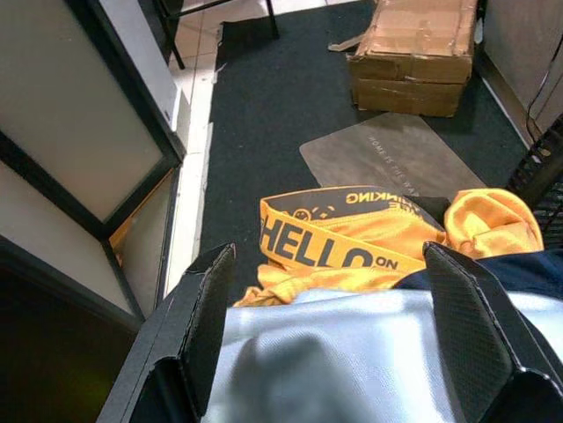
Work out whether the point at (488, 92) or the point at (500, 360) is the more distant one.
A: the point at (488, 92)
B: the point at (500, 360)
Answer: A: the point at (488, 92)
Work out whether the point at (482, 385) or the point at (363, 61) is the more distant one.
A: the point at (482, 385)
B: the point at (363, 61)
Answer: B: the point at (363, 61)
Work out whether the point at (42, 151) or the point at (125, 92) is the more distant one.
A: the point at (42, 151)
B: the point at (125, 92)
Answer: B: the point at (125, 92)
the depth at the point at (225, 405)?
A: 0.103 m
B: 0.227 m
Answer: A: 0.103 m
I need the actual distance from the point at (42, 151) to the point at (225, 405), not the on-screen one.
A: 1.608 m
B: 0.790 m
Answer: B: 0.790 m
